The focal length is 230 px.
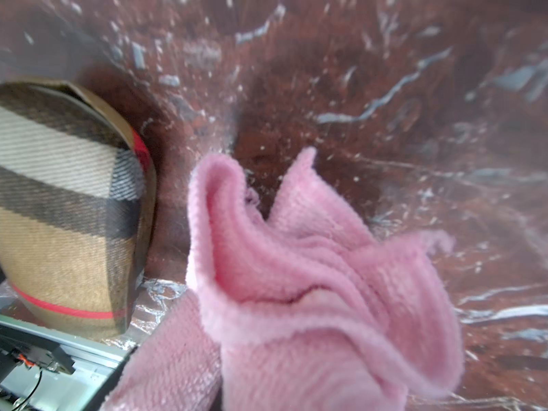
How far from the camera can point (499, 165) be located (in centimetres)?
7.6

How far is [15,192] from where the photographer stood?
82 mm

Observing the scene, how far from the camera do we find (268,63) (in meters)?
0.07

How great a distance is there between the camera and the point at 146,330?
202 mm

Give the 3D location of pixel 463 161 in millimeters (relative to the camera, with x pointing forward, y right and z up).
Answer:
(77, 61, 13)

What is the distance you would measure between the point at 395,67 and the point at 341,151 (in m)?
0.03

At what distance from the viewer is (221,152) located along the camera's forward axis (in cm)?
9.1

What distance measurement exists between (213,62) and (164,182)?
5.5 centimetres

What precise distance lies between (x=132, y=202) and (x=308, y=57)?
80mm

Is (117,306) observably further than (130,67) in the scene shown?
Yes

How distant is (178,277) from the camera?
0.15m

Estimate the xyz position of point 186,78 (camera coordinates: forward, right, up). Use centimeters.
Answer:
(7.8, -3.0, 4.1)

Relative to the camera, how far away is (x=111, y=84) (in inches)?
3.29

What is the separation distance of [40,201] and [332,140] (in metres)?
0.11

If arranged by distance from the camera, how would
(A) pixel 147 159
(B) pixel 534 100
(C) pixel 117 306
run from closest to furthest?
(B) pixel 534 100 → (A) pixel 147 159 → (C) pixel 117 306

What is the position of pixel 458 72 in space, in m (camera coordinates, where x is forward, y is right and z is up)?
(0.064, 0.050, 0.034)

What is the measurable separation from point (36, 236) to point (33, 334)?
0.31 metres

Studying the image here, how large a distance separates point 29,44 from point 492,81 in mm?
152

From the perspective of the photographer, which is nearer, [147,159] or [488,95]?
[488,95]

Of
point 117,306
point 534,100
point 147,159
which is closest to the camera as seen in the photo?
point 534,100

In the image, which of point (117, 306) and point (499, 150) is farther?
point (117, 306)

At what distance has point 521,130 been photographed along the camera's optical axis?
0.07 metres

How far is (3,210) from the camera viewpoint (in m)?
0.09
